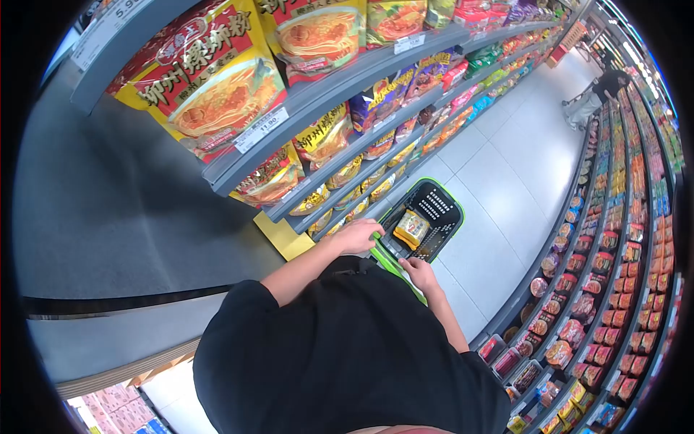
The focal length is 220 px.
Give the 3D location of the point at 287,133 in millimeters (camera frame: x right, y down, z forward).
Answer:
(-116, -157, 368)

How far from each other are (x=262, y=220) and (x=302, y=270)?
745 mm

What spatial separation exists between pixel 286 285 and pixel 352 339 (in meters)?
0.248

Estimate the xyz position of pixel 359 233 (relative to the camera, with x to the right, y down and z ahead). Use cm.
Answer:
(1.9, 3.1, 58.0)

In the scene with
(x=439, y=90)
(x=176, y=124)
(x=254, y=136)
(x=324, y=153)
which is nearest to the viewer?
(x=176, y=124)

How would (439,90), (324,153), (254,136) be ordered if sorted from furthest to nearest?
1. (439,90)
2. (324,153)
3. (254,136)

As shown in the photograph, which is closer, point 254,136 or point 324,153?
point 254,136

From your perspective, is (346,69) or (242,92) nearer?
(242,92)

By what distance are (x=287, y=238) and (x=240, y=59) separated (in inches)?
39.86

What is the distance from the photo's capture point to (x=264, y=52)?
0.776 ft

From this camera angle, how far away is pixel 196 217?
0.655 meters

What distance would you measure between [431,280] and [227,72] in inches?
26.55

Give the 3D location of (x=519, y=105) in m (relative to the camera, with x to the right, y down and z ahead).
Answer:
(2.031, -1.408, 1.846)

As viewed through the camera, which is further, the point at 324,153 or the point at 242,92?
the point at 324,153

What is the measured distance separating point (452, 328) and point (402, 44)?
2.264 feet

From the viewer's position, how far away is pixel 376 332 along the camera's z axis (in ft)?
0.881

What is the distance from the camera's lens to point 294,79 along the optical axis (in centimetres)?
34.9

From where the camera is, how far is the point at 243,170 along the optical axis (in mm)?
351

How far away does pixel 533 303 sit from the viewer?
1.363m

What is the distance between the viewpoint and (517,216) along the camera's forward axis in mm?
1681

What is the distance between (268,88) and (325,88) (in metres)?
0.105

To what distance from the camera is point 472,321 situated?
1492 millimetres

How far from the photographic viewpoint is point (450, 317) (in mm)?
525
